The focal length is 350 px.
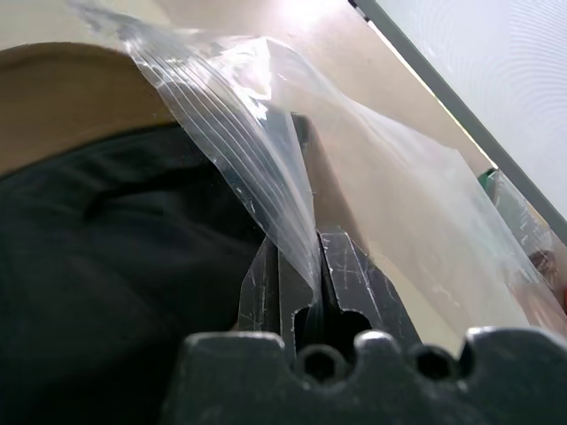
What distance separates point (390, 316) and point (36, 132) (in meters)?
0.17

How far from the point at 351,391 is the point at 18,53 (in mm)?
194

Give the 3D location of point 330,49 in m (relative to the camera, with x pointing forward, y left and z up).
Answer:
(0.433, -0.064, 0.202)

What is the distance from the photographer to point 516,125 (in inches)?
26.12

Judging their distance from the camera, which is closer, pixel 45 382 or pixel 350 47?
pixel 45 382

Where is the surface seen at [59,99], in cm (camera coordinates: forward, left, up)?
(16.1, 10.2, 5.2)

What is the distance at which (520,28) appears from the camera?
24.05 inches

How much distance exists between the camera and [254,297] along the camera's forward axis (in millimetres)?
68

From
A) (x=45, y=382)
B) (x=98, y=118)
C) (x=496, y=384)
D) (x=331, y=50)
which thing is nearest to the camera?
(x=496, y=384)

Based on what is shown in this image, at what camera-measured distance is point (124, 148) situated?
165 millimetres

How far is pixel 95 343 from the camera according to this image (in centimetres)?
13.1

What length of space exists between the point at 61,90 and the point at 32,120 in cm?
2.0

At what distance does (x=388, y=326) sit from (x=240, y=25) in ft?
1.13

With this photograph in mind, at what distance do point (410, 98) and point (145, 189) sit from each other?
0.43 meters

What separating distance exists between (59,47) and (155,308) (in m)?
0.13

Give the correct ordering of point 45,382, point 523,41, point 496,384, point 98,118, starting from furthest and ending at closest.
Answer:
point 523,41
point 98,118
point 45,382
point 496,384

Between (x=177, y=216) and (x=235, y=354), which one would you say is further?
(x=177, y=216)

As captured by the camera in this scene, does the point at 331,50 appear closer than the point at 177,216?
No

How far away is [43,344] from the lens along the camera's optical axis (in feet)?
0.40

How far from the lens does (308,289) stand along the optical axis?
7.0 centimetres

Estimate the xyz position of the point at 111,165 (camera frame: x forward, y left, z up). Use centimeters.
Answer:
(16.0, 7.7, 2.1)

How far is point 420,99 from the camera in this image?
0.51 meters

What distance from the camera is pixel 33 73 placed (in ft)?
0.52
